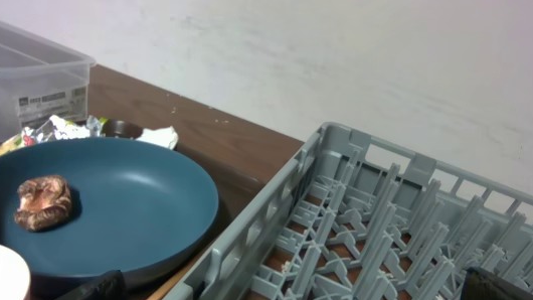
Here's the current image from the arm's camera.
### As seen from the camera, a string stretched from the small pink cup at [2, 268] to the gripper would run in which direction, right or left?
Right.

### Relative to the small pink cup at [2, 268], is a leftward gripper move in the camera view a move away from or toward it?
Toward.

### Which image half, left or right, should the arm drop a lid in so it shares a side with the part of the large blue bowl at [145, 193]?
Left.

